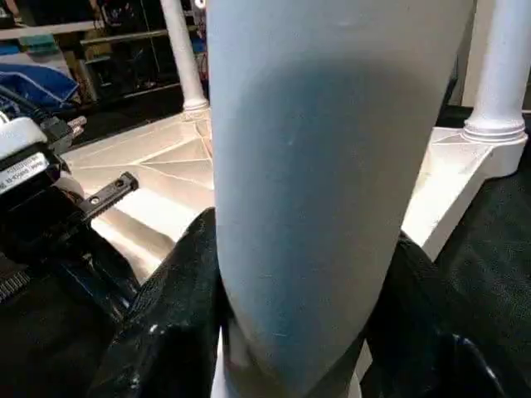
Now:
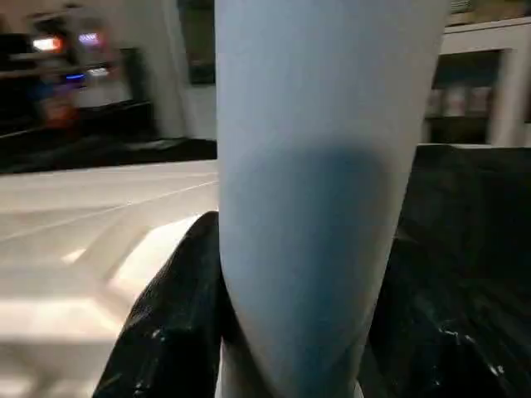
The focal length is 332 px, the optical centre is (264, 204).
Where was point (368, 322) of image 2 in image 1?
on the gripper
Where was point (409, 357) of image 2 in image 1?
on the gripper
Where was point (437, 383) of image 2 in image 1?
on the gripper
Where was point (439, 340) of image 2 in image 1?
on the gripper
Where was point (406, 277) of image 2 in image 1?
on the gripper
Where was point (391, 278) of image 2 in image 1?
on the gripper
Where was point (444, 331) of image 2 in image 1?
on the gripper
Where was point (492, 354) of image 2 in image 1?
on the gripper
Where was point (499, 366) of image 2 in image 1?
on the gripper
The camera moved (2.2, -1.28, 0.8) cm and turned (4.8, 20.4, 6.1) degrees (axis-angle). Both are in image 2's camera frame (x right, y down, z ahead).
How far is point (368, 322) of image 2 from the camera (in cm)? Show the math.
Same point in image 1: it moves with the camera, so can't triangulate
Estimated depth ≈ 7.2 cm
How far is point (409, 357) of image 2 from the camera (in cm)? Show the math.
Same point in image 1: it moves with the camera, so can't triangulate
Estimated depth ≈ 6.3 cm
